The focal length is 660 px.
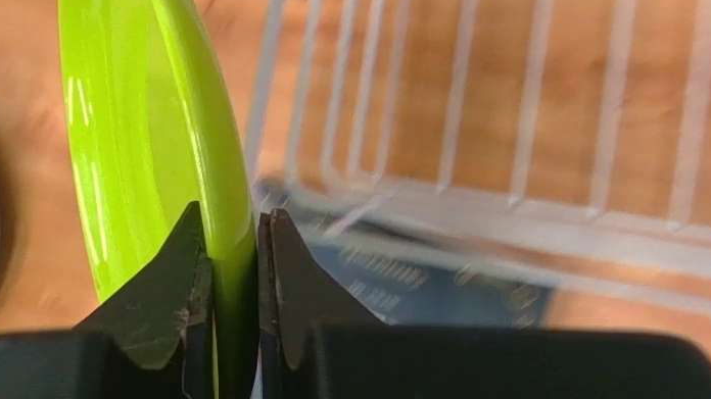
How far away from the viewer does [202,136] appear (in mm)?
105

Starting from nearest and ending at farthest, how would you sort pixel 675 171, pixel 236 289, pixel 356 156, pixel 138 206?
1. pixel 236 289
2. pixel 138 206
3. pixel 675 171
4. pixel 356 156

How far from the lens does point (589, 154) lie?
0.31 meters

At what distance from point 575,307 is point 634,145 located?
75 millimetres

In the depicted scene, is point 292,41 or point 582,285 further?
point 292,41

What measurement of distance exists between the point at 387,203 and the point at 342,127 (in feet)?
0.15

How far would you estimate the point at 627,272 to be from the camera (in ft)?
1.01

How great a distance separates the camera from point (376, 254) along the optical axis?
31.3cm

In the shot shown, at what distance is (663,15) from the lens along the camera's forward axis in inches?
11.92

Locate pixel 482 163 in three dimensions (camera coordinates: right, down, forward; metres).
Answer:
(0.057, -0.018, 0.320)

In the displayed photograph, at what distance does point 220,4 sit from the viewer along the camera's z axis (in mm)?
351

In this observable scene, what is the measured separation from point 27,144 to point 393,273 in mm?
241

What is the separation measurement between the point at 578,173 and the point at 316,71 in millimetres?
132

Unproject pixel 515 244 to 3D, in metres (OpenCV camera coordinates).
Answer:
(0.070, 0.019, 0.316)

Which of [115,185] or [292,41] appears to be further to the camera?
[292,41]

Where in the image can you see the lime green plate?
[146, 123]

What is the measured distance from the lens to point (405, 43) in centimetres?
32.8

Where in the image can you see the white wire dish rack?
(580, 227)

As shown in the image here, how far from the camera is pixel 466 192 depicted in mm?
322
